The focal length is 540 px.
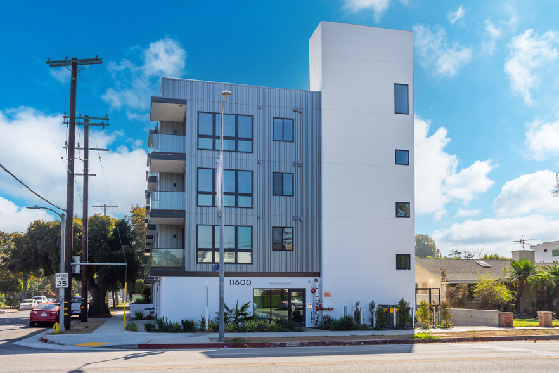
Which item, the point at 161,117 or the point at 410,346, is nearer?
the point at 410,346

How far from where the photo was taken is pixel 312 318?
1066 inches

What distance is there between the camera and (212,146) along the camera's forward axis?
2709 centimetres

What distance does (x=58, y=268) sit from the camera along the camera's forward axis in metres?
43.4

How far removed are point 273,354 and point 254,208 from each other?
38.1 ft

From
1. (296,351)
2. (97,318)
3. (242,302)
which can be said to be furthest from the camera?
(97,318)

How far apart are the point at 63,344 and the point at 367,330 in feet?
43.3

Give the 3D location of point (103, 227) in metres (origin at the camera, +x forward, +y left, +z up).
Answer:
(42.28, 13.65, -3.17)

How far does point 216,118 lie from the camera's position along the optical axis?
89.6 feet

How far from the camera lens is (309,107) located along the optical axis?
2862 centimetres

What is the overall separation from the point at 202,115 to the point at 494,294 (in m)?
20.3

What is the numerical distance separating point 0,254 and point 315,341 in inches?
2067

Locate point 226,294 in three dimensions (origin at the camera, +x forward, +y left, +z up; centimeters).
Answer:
(2630, 255, -518)

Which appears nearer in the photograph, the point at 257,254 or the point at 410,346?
the point at 410,346

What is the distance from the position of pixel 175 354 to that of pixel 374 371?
6834 mm

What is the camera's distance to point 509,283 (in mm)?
35500

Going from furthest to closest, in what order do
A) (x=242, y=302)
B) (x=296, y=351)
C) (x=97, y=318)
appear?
1. (x=97, y=318)
2. (x=242, y=302)
3. (x=296, y=351)

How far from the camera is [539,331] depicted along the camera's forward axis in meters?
24.2

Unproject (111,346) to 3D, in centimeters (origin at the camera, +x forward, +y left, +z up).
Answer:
(1936, 596, -566)

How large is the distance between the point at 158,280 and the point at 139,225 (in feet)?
99.0

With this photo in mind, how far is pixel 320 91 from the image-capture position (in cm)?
2877

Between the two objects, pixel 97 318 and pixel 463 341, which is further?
pixel 97 318

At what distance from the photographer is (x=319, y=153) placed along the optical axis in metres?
28.5
